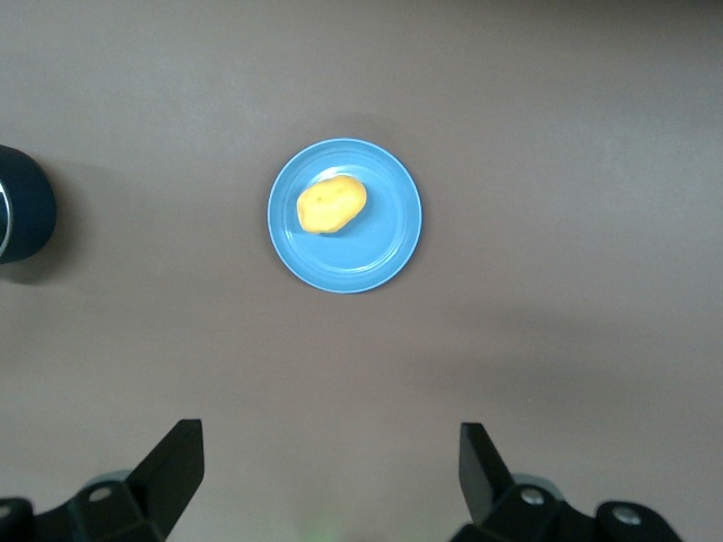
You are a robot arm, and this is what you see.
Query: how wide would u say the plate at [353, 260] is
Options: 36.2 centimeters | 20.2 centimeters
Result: 20.2 centimeters
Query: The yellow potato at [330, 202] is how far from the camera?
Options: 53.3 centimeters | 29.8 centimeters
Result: 53.3 centimeters
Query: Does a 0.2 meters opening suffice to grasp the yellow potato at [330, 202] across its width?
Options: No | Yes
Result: Yes
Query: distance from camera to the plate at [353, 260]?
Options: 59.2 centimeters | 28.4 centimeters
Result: 59.2 centimeters
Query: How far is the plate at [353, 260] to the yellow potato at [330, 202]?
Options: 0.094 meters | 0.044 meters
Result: 0.094 meters
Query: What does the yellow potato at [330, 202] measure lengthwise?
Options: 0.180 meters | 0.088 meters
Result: 0.088 meters
